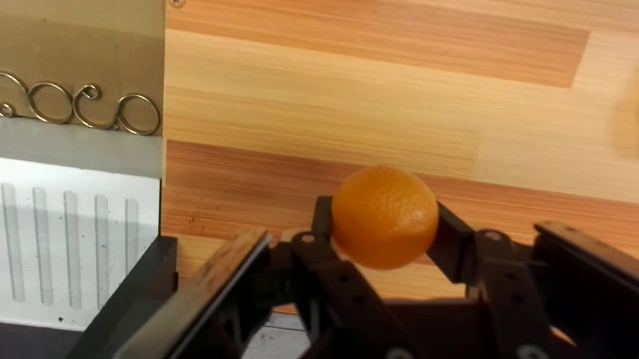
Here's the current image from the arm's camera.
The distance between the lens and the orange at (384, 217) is 14 cm.
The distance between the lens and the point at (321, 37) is 20 cm.
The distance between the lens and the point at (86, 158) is 24 cm.
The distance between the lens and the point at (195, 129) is 21 cm.
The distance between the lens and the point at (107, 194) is 22 cm.
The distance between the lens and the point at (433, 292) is 25 cm.
